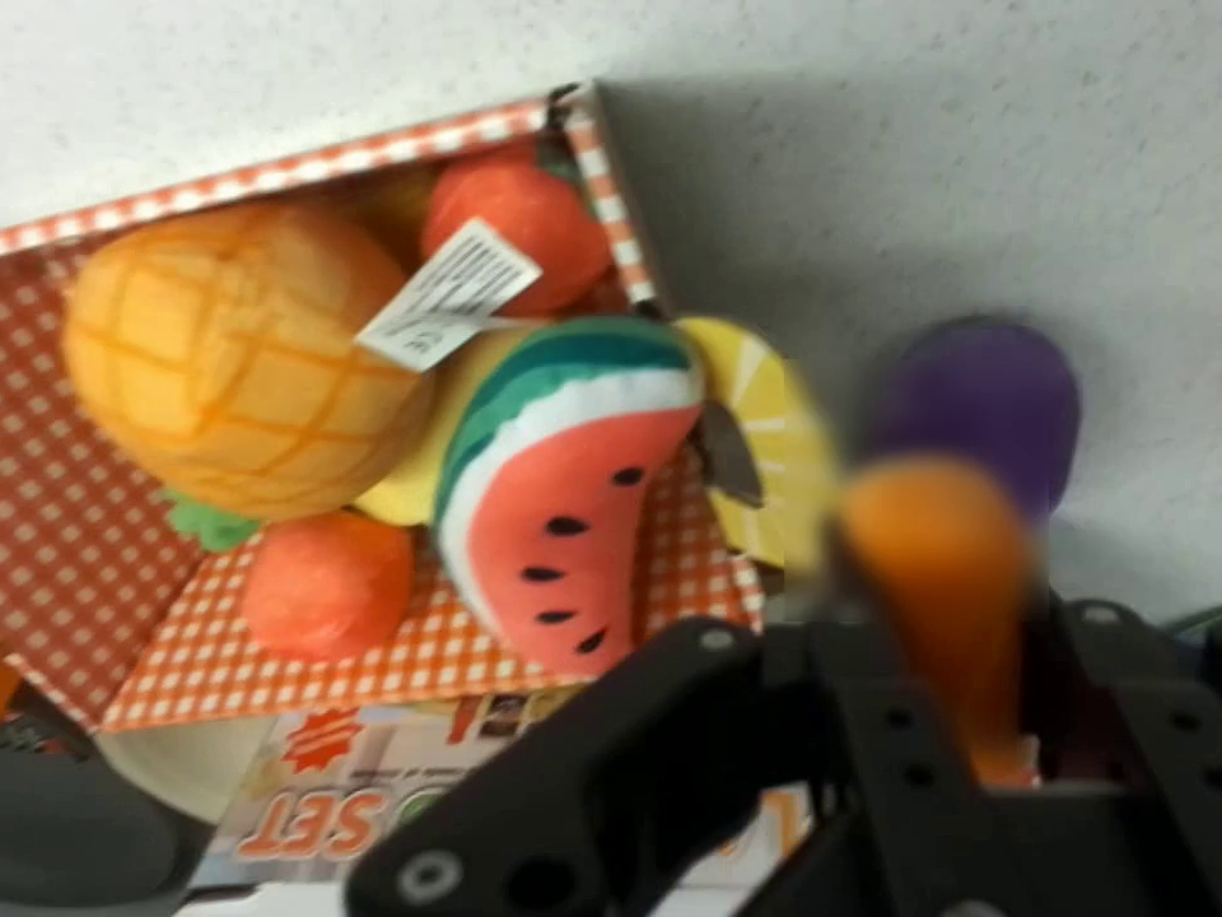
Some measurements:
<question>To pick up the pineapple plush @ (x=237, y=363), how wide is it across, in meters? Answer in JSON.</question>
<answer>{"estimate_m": 0.065}</answer>
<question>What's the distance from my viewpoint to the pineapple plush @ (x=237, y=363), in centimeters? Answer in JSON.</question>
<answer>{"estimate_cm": 20.7}</answer>
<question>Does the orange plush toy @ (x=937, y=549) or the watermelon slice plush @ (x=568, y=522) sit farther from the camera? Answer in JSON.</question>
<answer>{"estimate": "watermelon slice plush"}</answer>
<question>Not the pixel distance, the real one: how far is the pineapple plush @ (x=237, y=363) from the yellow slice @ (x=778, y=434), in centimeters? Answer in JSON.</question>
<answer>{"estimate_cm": 12.2}</answer>
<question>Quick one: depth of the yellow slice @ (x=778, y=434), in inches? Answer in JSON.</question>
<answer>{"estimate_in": 8.6}</answer>
